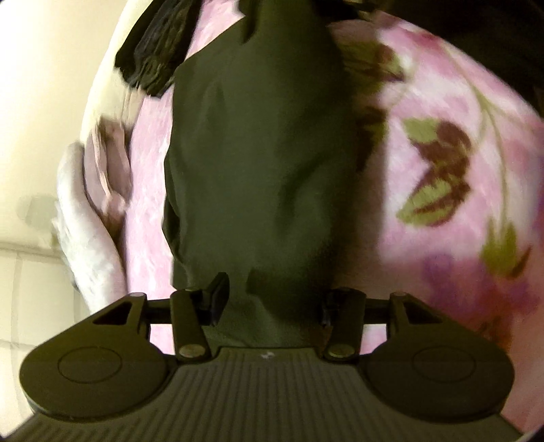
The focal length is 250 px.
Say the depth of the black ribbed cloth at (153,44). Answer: 466 millimetres.
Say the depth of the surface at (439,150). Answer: 92 millimetres.
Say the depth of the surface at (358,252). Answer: 123 millimetres.
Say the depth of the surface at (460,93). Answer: 80 millimetres.
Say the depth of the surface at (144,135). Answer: 706 millimetres.
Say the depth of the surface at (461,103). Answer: 81 millimetres.
